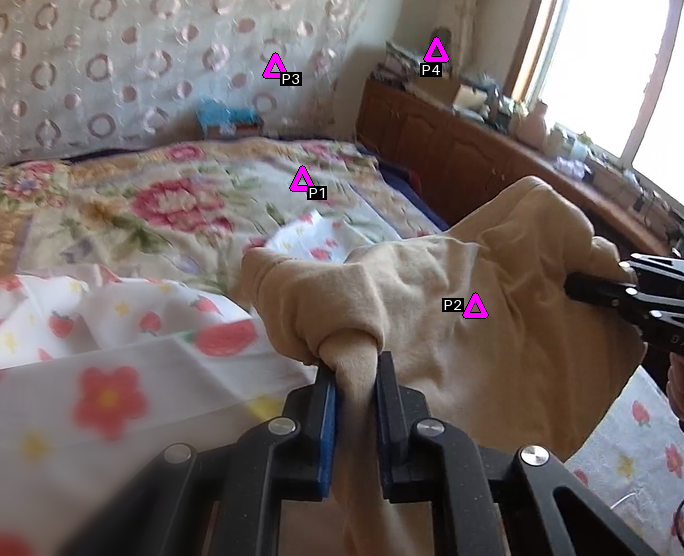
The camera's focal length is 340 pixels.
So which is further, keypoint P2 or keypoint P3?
The farther one is keypoint P3.

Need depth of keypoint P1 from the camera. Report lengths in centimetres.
The camera is 102.8 cm from keypoint P1.

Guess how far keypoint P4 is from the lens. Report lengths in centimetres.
Roughly 175.2 cm.

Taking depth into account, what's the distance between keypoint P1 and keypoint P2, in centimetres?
That's roughly 94.0 cm.

